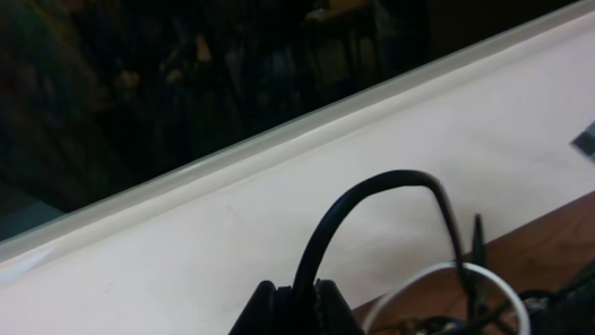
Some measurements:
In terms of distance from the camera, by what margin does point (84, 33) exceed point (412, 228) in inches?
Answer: 30.3
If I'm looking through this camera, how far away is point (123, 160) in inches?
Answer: 65.9
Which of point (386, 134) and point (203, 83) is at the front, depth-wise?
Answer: point (386, 134)
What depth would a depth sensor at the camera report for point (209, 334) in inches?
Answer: 23.4
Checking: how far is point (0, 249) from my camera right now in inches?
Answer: 17.9
